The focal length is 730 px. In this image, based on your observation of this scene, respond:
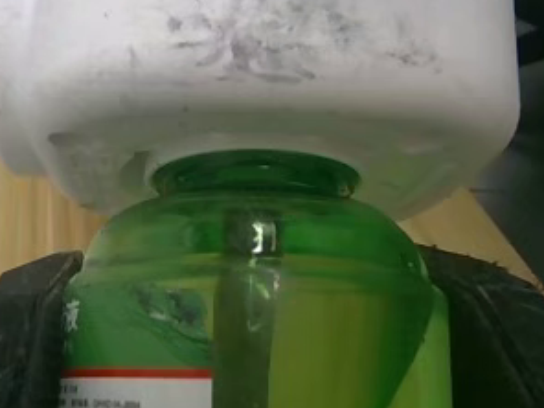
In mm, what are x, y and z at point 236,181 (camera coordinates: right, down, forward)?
(-4, -2, 75)

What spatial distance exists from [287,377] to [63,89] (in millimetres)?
34

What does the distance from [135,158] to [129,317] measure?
1.7 centimetres

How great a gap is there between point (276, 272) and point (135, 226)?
1.7 cm

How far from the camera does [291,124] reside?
68 mm

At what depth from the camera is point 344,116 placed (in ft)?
0.220

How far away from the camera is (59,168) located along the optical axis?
7.7cm

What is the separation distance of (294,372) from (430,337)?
16mm

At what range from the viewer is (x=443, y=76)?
0.067 m

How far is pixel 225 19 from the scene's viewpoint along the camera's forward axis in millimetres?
63

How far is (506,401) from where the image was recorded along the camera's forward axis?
69mm

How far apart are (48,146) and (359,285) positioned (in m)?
0.034

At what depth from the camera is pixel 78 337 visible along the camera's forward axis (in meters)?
0.071

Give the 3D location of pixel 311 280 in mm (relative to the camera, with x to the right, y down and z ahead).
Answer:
(3, 7, 67)

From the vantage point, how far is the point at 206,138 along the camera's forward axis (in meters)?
0.070

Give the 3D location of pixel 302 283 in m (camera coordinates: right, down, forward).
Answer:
(0.003, 0.007, 0.067)

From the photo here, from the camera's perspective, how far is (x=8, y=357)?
0.066 meters

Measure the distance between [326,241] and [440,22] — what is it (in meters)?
0.023
